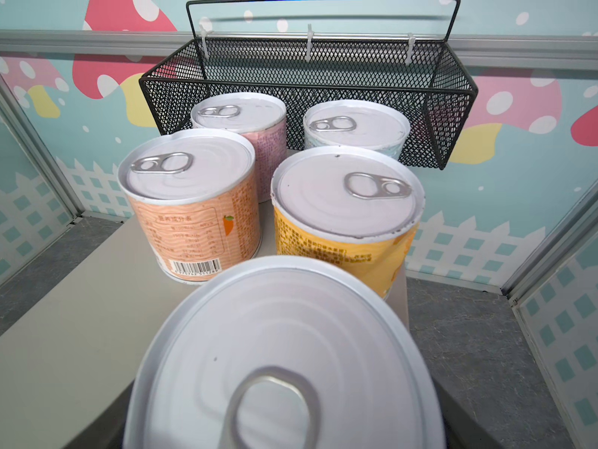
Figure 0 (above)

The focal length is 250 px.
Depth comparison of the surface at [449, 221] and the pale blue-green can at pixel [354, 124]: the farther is the surface at [449, 221].
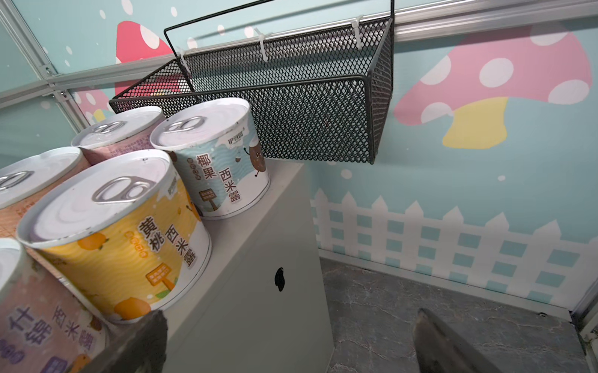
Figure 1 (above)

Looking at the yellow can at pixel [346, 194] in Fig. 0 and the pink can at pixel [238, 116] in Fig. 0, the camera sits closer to the yellow can.
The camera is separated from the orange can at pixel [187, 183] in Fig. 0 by 12.8 cm.
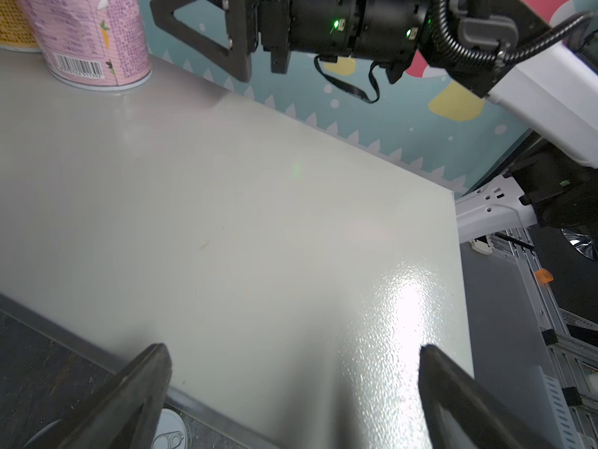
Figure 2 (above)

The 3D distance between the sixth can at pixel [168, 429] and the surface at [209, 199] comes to 30.8 cm.
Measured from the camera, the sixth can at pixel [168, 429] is 30.8 cm away.
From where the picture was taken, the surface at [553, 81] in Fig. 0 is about 36.7 cm away.
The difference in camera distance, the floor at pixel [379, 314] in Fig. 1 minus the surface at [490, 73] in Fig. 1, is 15.6 cm.
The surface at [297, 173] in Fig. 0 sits 13.7 cm from the camera.
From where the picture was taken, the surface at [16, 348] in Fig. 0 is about 12.4 cm away.
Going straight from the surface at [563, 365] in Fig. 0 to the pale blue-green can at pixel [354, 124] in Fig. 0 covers 61.6 cm.
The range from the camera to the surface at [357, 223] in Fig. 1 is 53.8 cm.
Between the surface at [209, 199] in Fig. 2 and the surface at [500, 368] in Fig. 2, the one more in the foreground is the surface at [209, 199] in Fig. 2.
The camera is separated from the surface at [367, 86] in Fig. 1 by 19.9 cm.
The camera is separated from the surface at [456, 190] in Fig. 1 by 41.3 cm.
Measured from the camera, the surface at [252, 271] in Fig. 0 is 8.9 cm away.
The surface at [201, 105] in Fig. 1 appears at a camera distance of 20.8 cm.
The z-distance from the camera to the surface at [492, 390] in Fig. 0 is 45.0 cm.
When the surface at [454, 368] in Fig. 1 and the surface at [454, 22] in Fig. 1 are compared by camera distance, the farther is the surface at [454, 22] in Fig. 1.
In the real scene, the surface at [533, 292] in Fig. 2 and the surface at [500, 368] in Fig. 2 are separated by 27.9 cm, point to point.
